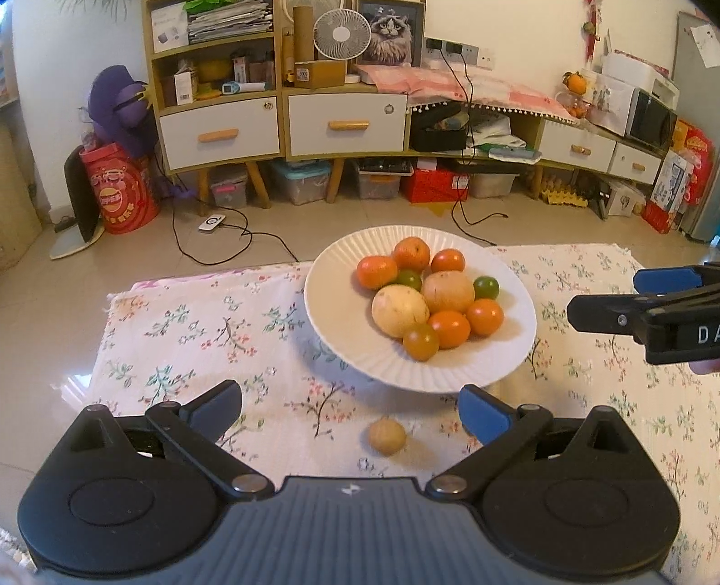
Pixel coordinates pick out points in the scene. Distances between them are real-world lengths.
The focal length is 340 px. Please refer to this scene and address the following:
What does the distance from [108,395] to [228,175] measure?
956 mm

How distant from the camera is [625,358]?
28.8 centimetres

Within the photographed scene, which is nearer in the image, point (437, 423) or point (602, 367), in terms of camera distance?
point (437, 423)

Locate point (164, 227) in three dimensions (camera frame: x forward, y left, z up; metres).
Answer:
(1.033, 0.686, 0.237)

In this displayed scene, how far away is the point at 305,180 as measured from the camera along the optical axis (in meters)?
1.086

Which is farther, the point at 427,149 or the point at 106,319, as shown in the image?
the point at 427,149

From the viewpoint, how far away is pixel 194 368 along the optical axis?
0.261 m

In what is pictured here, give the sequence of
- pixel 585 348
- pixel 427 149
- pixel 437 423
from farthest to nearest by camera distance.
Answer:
pixel 427 149
pixel 585 348
pixel 437 423

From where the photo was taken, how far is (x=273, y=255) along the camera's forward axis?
0.930 meters

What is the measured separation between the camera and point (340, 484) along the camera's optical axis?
0.195ft

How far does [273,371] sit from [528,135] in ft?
4.207

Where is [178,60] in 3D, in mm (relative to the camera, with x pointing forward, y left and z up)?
(769, 567, 750)

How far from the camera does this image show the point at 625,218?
1336 millimetres

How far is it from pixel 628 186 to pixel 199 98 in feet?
6.189

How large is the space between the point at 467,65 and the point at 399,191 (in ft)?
2.024

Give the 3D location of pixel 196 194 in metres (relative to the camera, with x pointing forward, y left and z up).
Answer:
(1.018, 0.550, 0.336)

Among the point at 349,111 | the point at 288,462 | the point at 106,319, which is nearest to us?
the point at 288,462

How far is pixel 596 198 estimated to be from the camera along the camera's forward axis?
1.278 meters

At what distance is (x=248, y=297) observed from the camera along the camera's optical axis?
0.336m

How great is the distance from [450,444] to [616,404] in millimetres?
182

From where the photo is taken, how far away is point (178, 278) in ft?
1.173

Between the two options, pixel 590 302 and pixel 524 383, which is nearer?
pixel 590 302

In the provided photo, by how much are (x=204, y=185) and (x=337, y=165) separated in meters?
0.454
